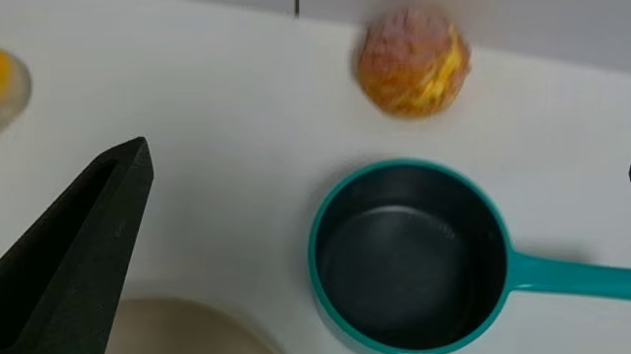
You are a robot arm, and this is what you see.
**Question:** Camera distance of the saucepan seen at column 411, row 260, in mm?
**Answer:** Depth: 406 mm.

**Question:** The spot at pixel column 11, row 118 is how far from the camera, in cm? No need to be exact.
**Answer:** About 44 cm from the camera.

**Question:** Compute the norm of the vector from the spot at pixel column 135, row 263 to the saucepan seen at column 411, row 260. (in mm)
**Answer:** About 176 mm, straight-line.

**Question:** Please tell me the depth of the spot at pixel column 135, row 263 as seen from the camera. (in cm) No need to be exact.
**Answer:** It's 41 cm away.

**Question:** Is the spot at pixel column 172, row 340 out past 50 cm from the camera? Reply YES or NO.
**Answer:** NO.

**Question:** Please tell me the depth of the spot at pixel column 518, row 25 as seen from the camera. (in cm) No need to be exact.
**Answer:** It's roughly 46 cm from the lens.

